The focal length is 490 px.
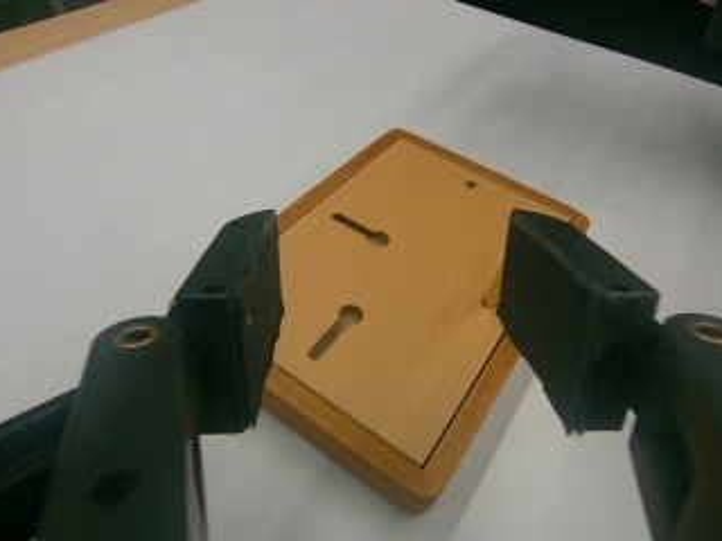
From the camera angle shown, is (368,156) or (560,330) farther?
(368,156)

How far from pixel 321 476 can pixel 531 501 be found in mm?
75

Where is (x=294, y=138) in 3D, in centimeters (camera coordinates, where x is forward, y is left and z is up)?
(30.8, 4.2, 8.3)

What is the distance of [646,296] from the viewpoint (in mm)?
75

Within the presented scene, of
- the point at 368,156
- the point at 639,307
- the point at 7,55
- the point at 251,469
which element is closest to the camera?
the point at 639,307

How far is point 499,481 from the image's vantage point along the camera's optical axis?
17.7cm

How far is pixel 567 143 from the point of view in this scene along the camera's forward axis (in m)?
0.339

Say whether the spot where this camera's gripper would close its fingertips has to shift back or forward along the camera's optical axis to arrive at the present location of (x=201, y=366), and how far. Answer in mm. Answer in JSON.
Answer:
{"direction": "back", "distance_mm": 27}

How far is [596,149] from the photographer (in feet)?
1.106

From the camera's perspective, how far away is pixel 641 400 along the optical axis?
77 millimetres

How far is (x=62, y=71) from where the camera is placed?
33.3 centimetres

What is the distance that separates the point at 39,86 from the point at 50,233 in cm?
14.5

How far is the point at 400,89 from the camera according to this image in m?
0.365

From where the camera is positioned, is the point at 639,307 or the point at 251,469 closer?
the point at 639,307

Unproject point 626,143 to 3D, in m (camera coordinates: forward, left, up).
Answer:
(0.348, -0.189, 0.091)

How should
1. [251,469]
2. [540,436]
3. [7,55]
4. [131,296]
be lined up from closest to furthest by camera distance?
[251,469], [540,436], [131,296], [7,55]

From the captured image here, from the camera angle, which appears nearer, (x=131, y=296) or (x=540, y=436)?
(x=540, y=436)

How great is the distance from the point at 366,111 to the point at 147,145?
0.471ft

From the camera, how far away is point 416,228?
23.3 cm

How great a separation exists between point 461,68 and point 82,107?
0.281m

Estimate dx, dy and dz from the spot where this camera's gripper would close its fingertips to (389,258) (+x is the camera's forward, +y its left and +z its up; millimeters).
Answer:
(111, -8, 1)

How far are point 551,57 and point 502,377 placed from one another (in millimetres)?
356

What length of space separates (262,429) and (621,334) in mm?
138

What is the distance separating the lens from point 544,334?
91 mm

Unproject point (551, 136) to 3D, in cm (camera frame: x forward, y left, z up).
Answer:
(34.3, -13.4, 9.4)

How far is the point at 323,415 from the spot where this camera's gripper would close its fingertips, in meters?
0.083

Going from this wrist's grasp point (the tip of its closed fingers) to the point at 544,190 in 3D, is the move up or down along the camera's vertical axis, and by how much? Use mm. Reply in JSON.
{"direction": "up", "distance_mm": 45}
